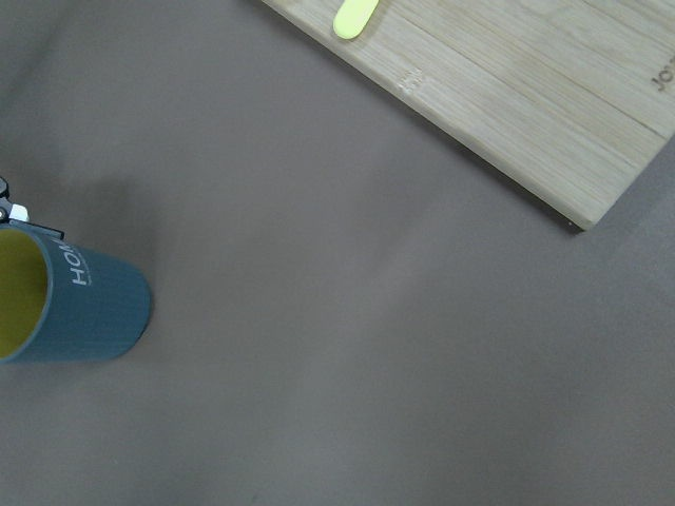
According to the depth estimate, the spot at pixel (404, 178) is 0.329 m from the camera.
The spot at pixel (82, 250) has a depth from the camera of 0.326 m.
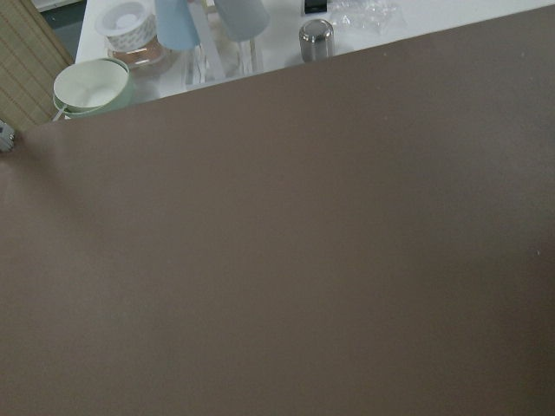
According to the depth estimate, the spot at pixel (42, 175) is 0.538 m from the camera.
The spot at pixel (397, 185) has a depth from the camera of 0.432 m.
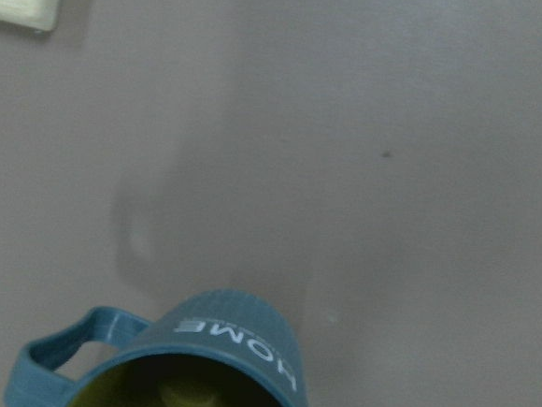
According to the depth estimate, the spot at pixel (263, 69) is 0.235 m from the camera.
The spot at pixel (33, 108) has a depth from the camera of 0.251 m.
